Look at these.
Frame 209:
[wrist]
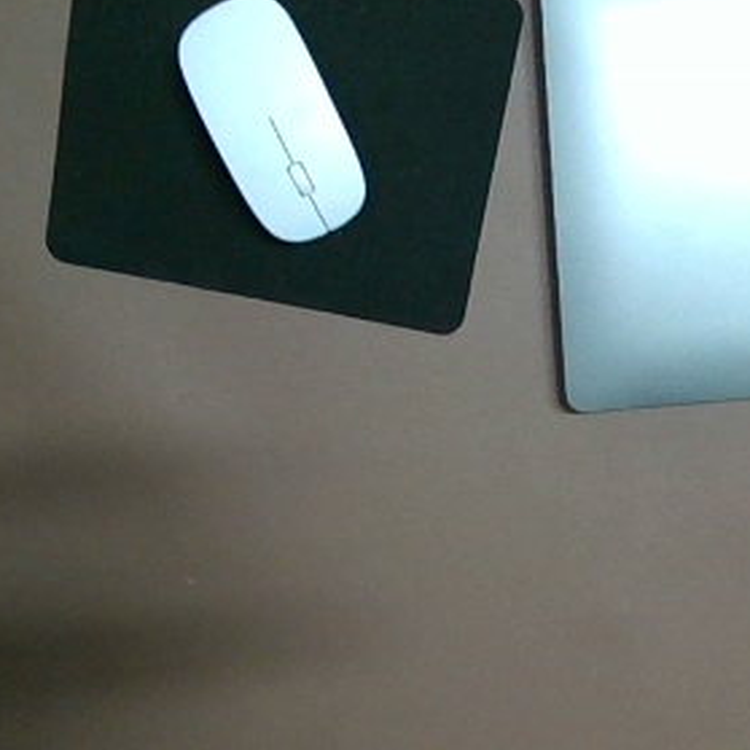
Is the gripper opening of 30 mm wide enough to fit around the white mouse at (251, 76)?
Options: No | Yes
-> No
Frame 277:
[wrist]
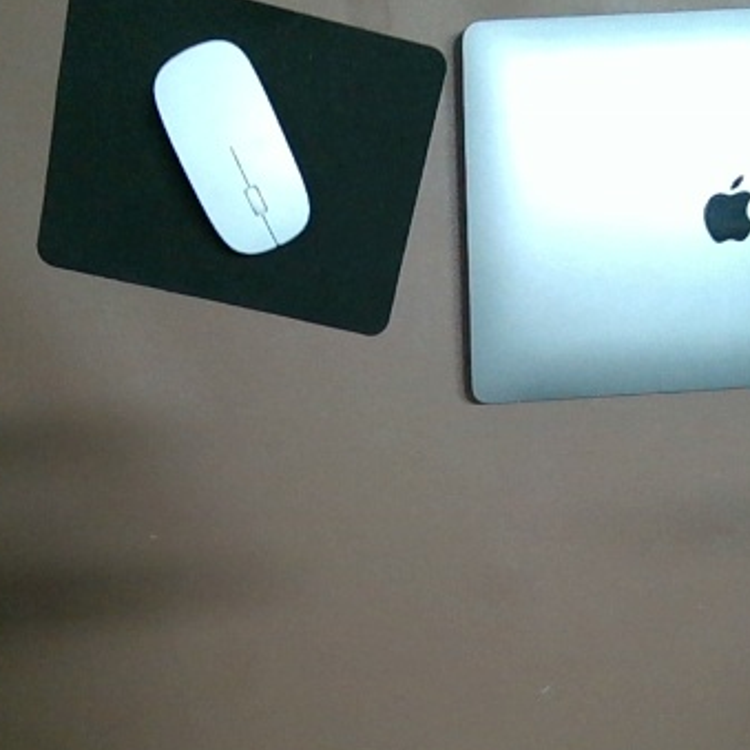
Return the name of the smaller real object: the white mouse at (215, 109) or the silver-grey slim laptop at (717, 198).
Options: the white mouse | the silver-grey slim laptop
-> the white mouse
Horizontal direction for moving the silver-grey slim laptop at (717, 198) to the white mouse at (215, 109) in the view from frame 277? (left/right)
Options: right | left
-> left
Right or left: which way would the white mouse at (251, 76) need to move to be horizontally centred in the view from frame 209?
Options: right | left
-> right
